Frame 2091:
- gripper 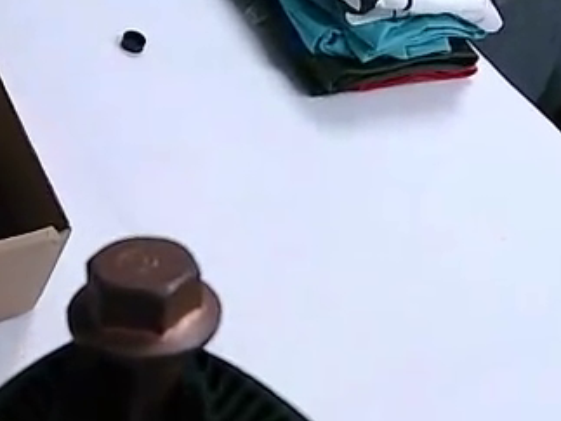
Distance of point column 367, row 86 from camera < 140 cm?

yes

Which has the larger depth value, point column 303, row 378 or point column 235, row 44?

point column 235, row 44

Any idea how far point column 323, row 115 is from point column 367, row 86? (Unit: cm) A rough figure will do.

roughly 5 cm

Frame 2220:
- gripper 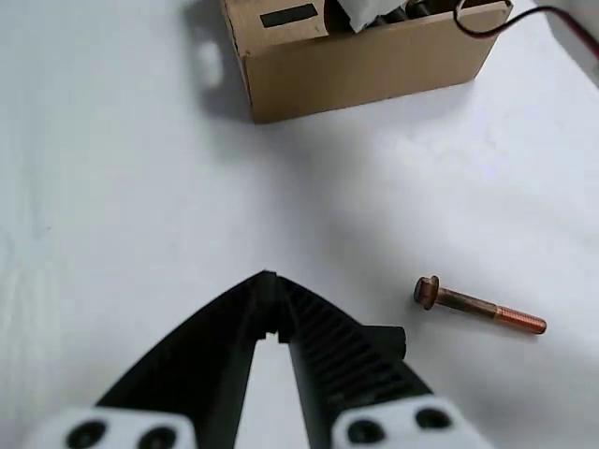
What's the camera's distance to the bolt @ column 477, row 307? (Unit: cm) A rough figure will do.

roughly 24 cm

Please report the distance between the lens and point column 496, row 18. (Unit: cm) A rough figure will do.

roughly 29 cm

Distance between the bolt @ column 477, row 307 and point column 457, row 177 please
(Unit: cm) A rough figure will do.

roughly 10 cm

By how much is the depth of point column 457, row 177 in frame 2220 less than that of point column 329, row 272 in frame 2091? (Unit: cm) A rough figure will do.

16 cm

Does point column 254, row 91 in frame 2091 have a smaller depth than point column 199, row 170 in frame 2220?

no

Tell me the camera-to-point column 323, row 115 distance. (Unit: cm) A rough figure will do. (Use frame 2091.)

roughly 55 cm

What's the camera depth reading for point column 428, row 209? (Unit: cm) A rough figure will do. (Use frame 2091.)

roughly 53 cm

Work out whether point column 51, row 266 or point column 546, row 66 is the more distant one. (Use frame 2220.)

point column 546, row 66

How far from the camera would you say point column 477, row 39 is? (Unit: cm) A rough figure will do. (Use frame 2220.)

roughly 30 cm

